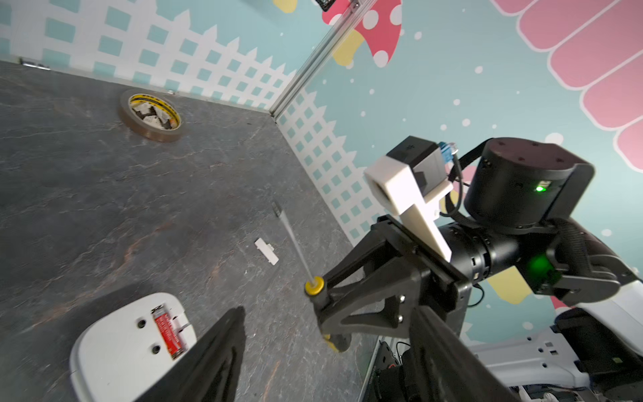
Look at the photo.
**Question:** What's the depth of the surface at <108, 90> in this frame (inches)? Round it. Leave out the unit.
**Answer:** 15

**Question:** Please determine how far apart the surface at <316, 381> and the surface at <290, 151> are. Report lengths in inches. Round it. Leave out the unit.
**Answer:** 23

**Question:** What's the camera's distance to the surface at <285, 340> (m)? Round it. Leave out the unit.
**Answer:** 0.38

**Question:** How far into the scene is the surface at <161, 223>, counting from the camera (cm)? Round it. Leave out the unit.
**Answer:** 34

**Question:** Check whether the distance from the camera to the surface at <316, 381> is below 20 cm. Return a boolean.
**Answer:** False

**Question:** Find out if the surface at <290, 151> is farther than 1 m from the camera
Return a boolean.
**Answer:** False

